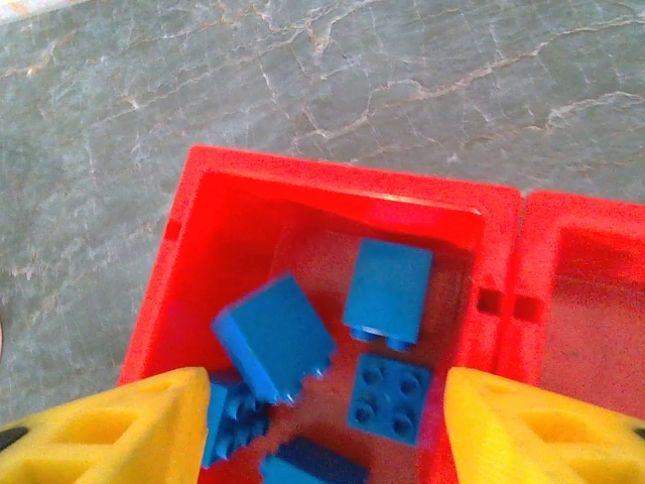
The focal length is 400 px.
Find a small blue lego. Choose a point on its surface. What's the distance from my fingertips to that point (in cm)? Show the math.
Where the fingertips would meet: pixel (328, 386), depth ≈ 9.3 cm
Small blue lego: pixel (390, 388), depth ≈ 16.7 cm
Forward = object depth - fingertip depth = 16.7 - 9.3 = 7.4 cm
Right of the fingertips ≈ 2.7 cm
Down from the fingertips ≈ 2.9 cm
Distance = √(forward² + right² + down²) = √(7.4² + 2.7² + 2.9²) = 8.4 cm
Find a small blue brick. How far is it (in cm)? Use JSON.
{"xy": [238, 418], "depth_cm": 16.6}
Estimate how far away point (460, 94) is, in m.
0.208
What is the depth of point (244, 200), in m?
0.167
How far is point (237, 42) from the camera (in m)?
0.259
